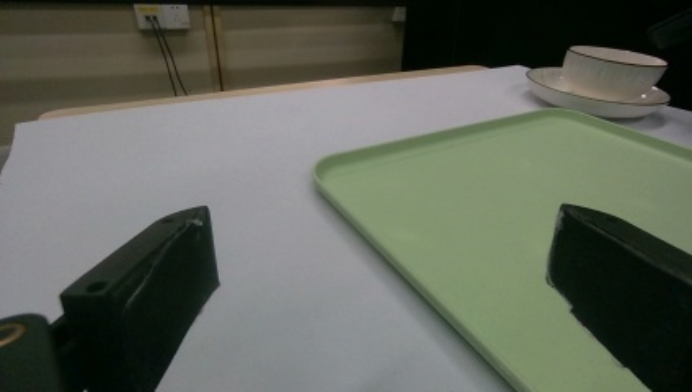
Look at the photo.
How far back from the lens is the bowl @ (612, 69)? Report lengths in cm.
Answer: 45.1
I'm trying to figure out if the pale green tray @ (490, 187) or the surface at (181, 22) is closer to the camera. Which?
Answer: pale green tray @ (490, 187)
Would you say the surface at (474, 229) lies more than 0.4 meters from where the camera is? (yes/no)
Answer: no
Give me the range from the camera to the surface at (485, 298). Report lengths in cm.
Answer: 19.6
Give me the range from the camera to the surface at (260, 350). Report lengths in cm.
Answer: 16.6
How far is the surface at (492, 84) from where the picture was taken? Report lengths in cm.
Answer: 57.1
